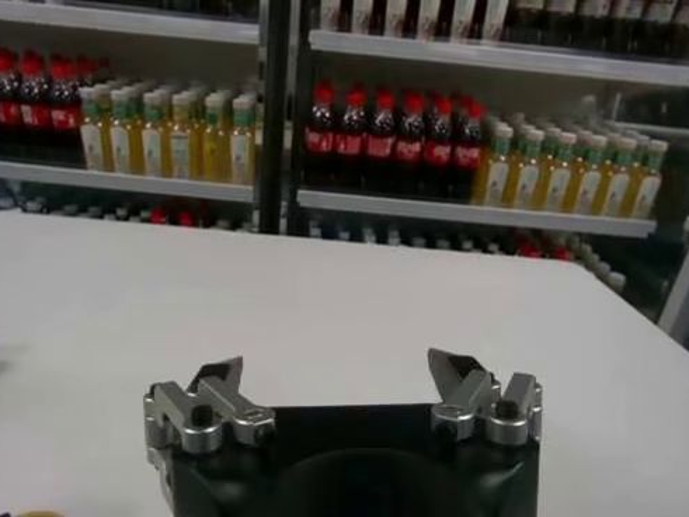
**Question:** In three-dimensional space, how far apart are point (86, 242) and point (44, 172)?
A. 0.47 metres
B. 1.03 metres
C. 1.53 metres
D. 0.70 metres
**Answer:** D

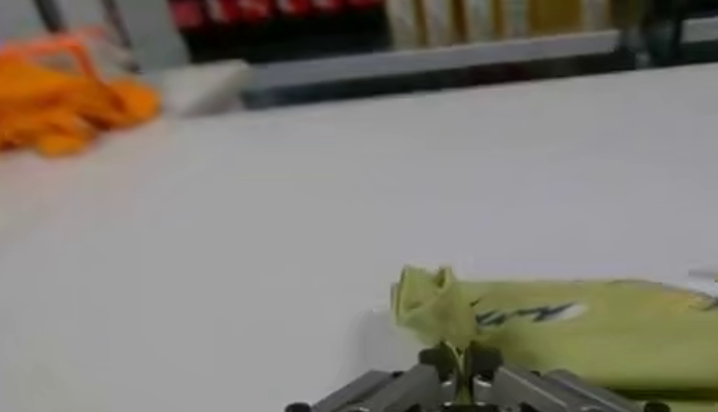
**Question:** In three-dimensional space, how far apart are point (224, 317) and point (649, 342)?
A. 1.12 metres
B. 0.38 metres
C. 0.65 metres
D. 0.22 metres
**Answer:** D

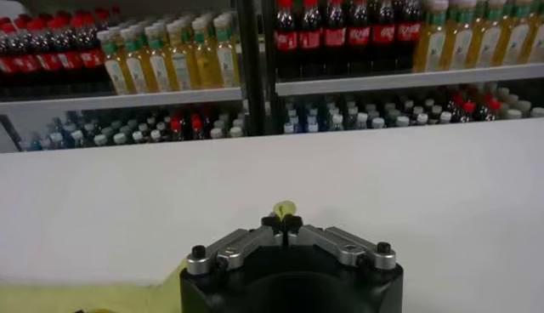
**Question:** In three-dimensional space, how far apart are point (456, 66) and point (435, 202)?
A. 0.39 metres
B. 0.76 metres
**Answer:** B

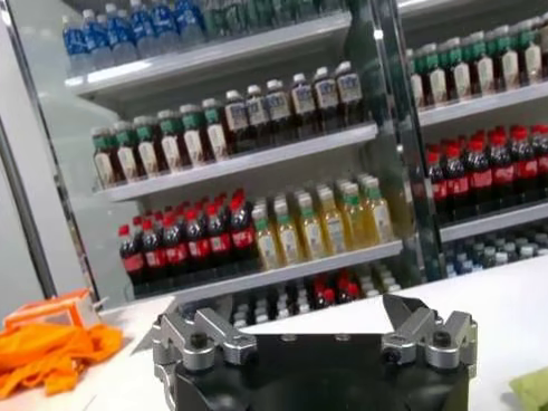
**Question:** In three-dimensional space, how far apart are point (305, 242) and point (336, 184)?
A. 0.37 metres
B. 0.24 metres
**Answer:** B

